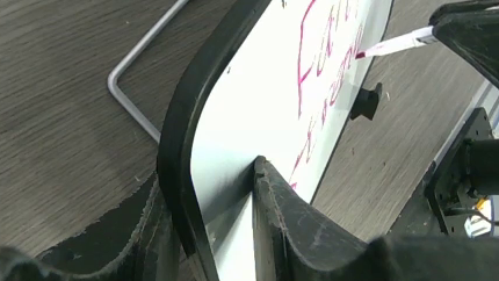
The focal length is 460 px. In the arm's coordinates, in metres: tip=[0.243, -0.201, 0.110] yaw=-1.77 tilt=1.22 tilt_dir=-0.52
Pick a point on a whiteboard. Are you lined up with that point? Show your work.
Whiteboard: at (268, 88)
Spot straight below the gripper: (86, 186)
Gap right in the image ≈ 0.000 m
Gap up in the image ≈ 0.022 m
Image right, in the arm's axes = (cos(yaw), sin(yaw)) = (cos(-1.77), sin(-1.77)) = (-0.198, -0.980)
Image up, in the arm's axes = (-sin(yaw), cos(yaw)) = (0.980, -0.198)
Move = gap right · image right + gap up · image up = 0.000 · (-0.198, -0.980) + 0.022 · (0.980, -0.198) = (0.022, -0.004) m
New position = tip + move = (0.243, -0.201) + (0.022, -0.004) = (0.265, -0.205) m
Distance to move = √(0.022² + (-0.004)²) = 0.022 m
Lined up (within 0.02 m)? 0.022 ≥ 0.02, so no
